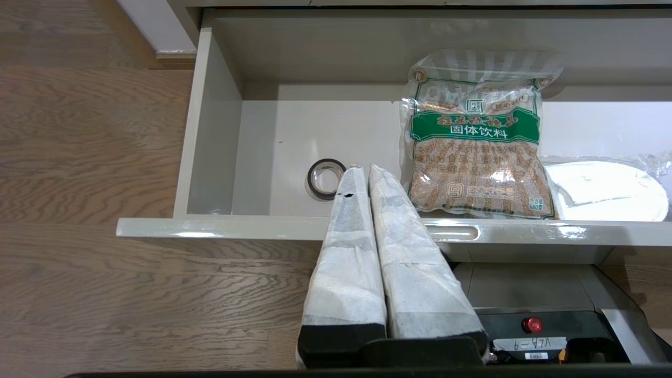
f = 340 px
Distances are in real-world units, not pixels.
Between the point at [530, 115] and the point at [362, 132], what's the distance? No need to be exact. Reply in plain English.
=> The distance is about 0.27 m.
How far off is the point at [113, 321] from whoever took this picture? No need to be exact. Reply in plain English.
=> The point at [113, 321] sits about 0.91 m away.
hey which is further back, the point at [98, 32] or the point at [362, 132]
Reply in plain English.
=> Looks like the point at [98, 32].
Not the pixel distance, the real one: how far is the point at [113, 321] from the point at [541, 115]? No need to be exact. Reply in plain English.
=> Straight line: 1.11 m.
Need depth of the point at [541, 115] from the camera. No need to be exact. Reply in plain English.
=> Around 0.55 m.
